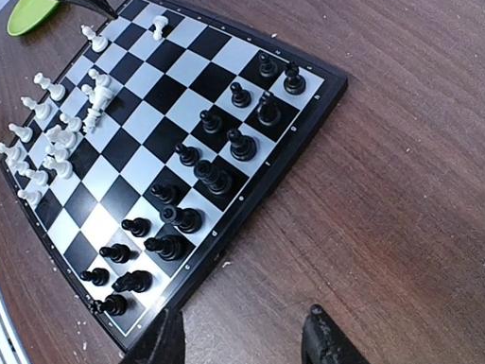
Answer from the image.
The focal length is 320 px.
[request] Still short of the white chessman at (100, 42) after the jaws advance 600 millimetres straight ahead? (yes/no)
[reply] no
[request] how far forward must the claw go to be level with the black chessmen at (138, 281)
Measure in millimetres. A rough figure will do. Don't use digits.
[reply] ninety-four millimetres
[request] Please tell me the depth of the white pawn at (56, 89) as seen from the camera. Measure in millimetres. A rough figure will do. Don't use digits.
[reply] three hundred fifteen millimetres
[request] Looking at this frame, how far are the fingertips from the board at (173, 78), in millimetres? A rough figure will do. Don't use digits.
[reply] two hundred thirty-two millimetres
[request] In the wrist view, how should the gripper be shifted to sit in line with the white pawn at (56, 89), in millimetres? A rough figure will do. Don't use digits.
[reply] left: two hundred three millimetres and up: twenty-one millimetres
[request] Am I to the right of the black chessmen at (138, 281), meaning I should slide left? (yes/no)
[reply] yes
[request] Tell me how to nudge the arm so it's aiming right at the white chessman at (100, 42). Measure in millimetres. A rough figure will do. Don't use digits.
[reply] left: one hundred fifty-three millimetres and up: sixty-seven millimetres
